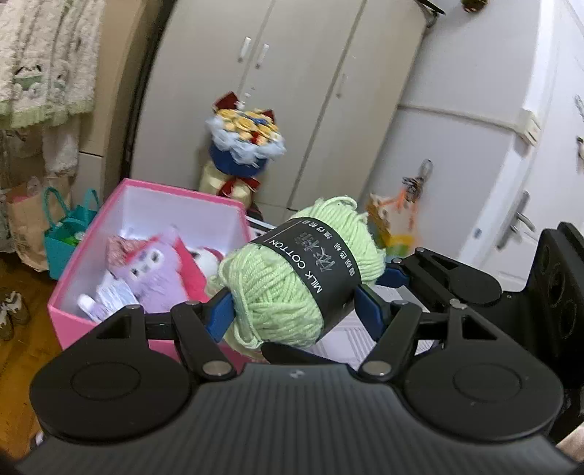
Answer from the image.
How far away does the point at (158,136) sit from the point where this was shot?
916 mm
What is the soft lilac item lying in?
An open box with pink sides
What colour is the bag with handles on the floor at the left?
Teal
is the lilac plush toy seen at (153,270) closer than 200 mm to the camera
no
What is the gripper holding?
A light green skein of yarn with a black label
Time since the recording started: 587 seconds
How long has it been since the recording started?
587 seconds
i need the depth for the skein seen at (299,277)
135 mm
